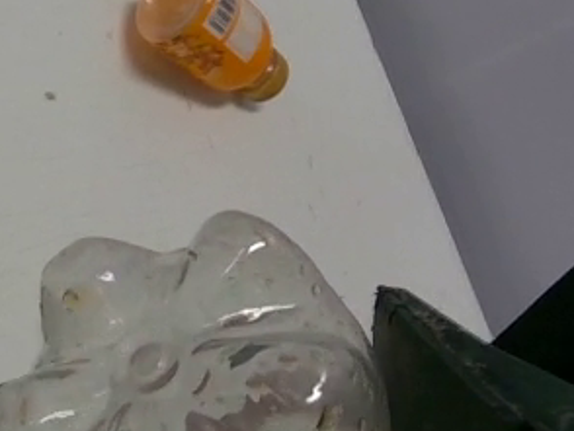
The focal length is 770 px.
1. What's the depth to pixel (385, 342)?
5.6 in
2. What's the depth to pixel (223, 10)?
19.1 in
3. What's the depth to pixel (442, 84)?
30.7 in
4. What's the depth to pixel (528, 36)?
28.6 in
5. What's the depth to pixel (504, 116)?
29.6 in
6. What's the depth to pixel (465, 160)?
30.8 in
